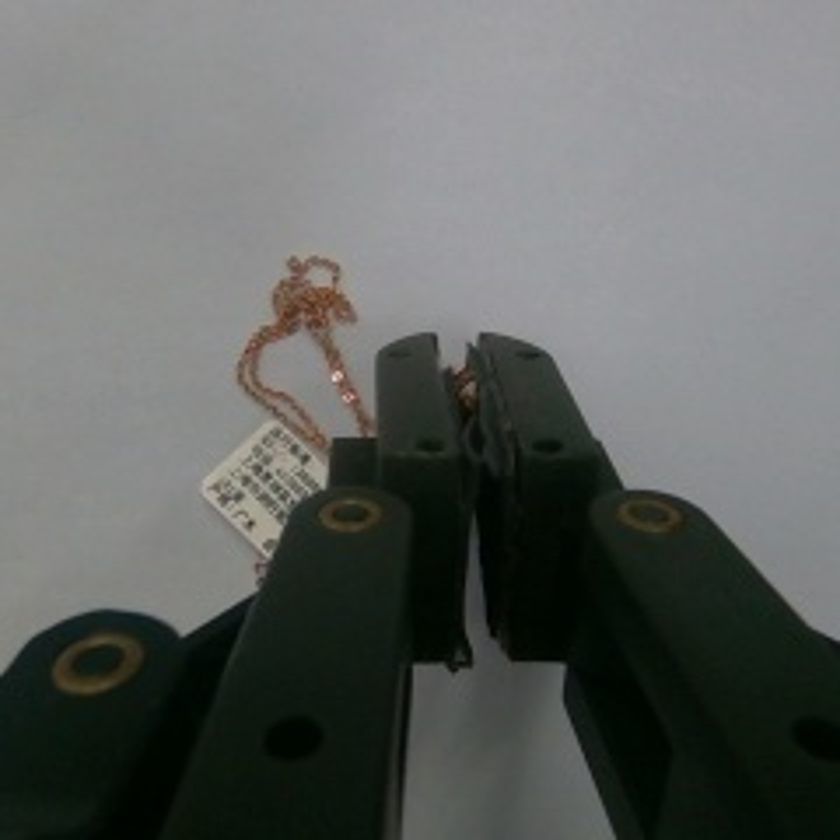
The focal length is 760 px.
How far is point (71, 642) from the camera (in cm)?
6.2
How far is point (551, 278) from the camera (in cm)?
11.9
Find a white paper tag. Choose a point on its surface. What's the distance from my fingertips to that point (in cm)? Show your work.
Where the fingertips would meet: at (439, 387), depth ≈ 10.8 cm
White paper tag: at (264, 481), depth ≈ 11.1 cm
Ahead = object depth − fingertip depth = 11.1 − 10.8 = 0.3 cm
Right of the fingertips ≈ -2.5 cm
Down from the fingertips ≈ 1.4 cm
Straight-line distance = √(ahead² + right² + down²) = √(0.3² + (-2.5)² + 1.4²) = 2.9 cm
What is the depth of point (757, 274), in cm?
12.1
